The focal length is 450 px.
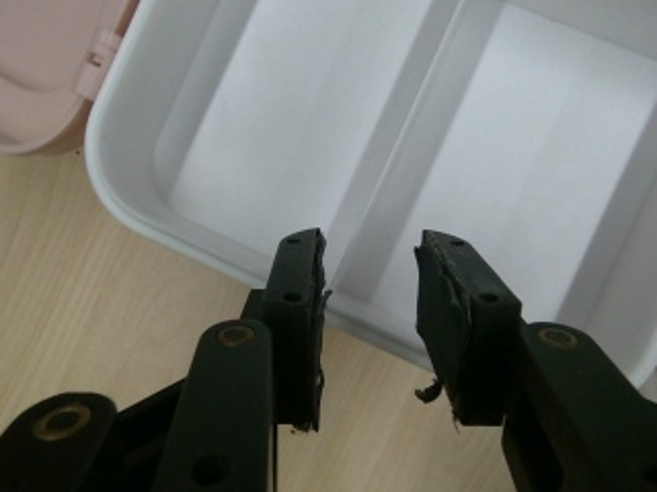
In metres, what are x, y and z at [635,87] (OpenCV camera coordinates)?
(0.091, -0.047, 0.129)

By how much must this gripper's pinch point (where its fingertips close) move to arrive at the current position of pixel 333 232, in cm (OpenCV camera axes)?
(-1.0, -1.2, 2.7)

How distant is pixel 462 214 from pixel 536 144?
0.030 metres

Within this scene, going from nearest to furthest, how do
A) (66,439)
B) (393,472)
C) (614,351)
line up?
(66,439)
(614,351)
(393,472)

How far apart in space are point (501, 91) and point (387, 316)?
0.252 feet

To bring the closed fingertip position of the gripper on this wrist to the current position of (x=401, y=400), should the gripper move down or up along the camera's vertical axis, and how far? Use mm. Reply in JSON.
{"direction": "down", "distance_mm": 76}

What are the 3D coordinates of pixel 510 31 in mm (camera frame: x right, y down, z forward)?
(55, -65, 134)

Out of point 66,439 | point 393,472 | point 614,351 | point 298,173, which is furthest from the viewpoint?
point 393,472

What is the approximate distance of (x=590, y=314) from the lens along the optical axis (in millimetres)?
130

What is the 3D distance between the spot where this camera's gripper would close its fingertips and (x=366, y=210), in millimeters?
31

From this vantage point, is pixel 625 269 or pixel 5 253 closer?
pixel 625 269

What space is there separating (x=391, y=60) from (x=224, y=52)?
0.054m

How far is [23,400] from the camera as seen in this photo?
262 millimetres

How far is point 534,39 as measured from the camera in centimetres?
13.3

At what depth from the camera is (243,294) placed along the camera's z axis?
0.250 metres

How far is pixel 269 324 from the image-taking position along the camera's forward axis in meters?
0.077

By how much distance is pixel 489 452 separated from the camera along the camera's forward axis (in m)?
0.236

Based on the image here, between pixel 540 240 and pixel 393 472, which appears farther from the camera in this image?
pixel 393 472

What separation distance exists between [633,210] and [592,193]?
13 mm

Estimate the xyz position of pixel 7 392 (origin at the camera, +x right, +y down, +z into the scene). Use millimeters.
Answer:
(-189, 87, 263)

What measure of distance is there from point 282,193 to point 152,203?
0.039 metres

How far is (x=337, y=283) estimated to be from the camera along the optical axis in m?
0.137

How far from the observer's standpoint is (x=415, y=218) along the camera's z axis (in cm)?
13.7

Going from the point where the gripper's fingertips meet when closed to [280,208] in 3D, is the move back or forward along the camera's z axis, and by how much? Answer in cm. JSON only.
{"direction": "forward", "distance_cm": 2.9}

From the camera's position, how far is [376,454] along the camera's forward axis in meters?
0.241

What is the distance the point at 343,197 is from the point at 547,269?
65mm

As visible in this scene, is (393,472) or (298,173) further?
(393,472)
